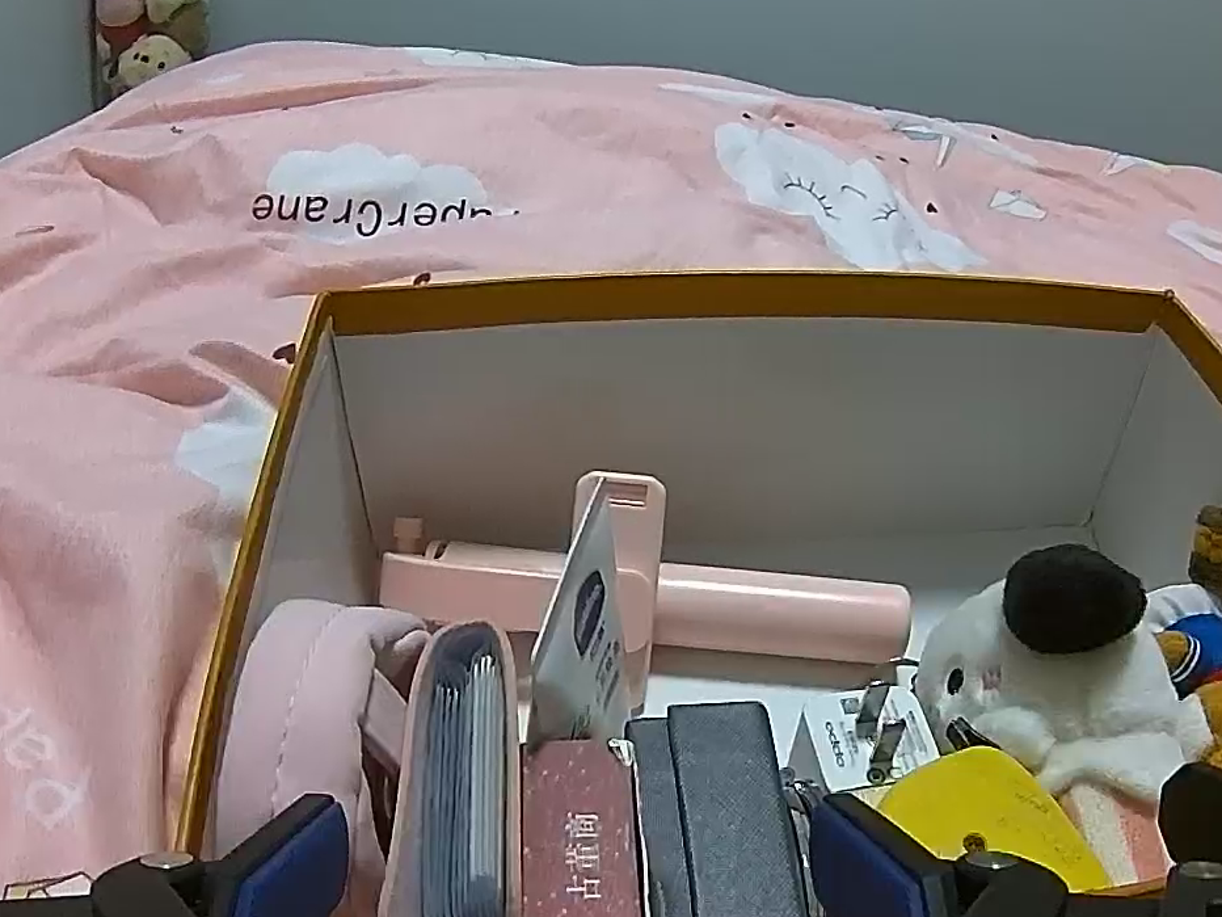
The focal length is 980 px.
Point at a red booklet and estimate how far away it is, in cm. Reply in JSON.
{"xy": [581, 862], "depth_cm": 18.0}
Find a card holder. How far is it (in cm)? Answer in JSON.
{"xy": [463, 782], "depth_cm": 18.0}
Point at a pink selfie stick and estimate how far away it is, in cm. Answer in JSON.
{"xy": [775, 611], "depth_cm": 32.0}
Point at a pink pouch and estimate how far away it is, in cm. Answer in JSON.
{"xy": [293, 705], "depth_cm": 16.6}
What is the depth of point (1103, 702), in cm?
21.6
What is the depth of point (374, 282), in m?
0.50
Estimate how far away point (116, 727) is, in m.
0.26
